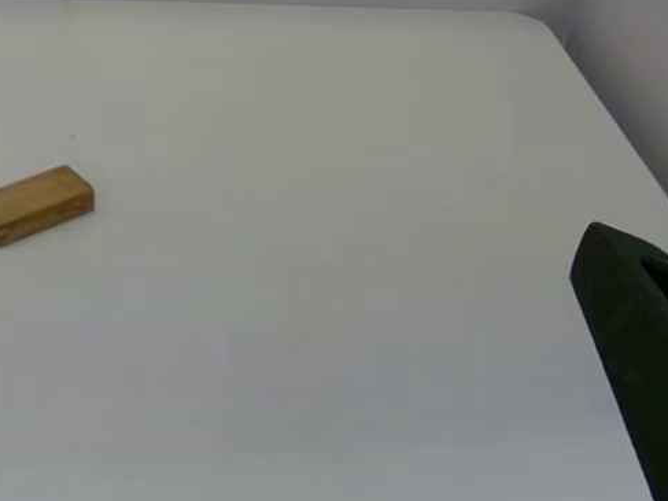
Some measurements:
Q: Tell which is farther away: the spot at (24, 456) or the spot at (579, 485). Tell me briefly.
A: Farther: the spot at (579, 485)
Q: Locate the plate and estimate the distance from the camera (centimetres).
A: This image doesn't seem to have a plate in it.
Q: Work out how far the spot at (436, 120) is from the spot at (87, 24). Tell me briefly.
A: Looks like 26.7 cm.
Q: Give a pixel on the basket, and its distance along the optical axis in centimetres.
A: The camera can't see the basket from here.
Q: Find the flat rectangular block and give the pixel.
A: (30, 205)
